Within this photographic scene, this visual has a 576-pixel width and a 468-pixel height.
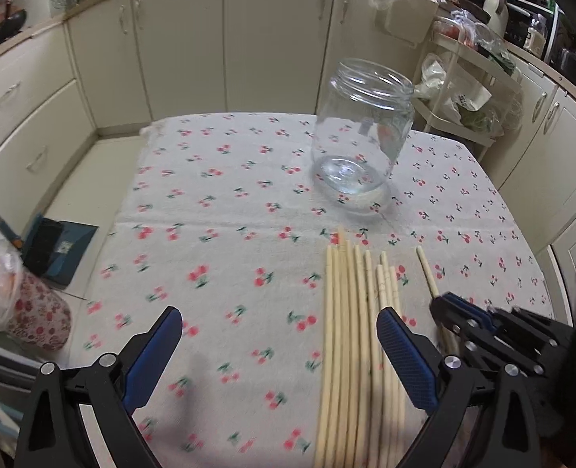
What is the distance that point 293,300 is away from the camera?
0.169 metres

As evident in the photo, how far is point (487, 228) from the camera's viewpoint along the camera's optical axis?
236 millimetres

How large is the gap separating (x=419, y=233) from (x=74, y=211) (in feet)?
3.581

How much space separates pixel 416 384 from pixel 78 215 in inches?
42.11

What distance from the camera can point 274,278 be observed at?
0.178 m

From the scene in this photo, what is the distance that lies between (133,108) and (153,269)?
1121 millimetres

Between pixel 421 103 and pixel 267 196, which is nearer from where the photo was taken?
pixel 267 196

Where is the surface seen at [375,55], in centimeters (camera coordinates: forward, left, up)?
(68.2, -32.8, 65.4)

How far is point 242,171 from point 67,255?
714 millimetres

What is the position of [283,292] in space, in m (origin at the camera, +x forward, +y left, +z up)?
(0.172, 0.003, -0.042)

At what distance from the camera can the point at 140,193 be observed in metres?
0.208

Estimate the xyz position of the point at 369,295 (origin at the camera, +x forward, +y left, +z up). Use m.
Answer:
(0.176, -0.063, -0.046)

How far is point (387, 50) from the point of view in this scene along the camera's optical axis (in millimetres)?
649

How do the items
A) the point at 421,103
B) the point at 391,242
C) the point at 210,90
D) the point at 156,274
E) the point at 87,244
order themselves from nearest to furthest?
the point at 156,274
the point at 391,242
the point at 87,244
the point at 421,103
the point at 210,90

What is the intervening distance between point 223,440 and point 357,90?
0.832ft

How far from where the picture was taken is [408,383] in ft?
0.245

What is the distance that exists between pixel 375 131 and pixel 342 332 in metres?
0.153

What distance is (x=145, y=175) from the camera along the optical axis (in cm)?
22.3

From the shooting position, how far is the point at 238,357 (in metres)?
0.140

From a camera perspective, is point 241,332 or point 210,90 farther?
point 210,90

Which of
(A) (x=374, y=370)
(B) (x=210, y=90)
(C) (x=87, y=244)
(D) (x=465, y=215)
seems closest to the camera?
(A) (x=374, y=370)

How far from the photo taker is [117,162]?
2.835ft

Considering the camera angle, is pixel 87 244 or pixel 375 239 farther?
pixel 87 244
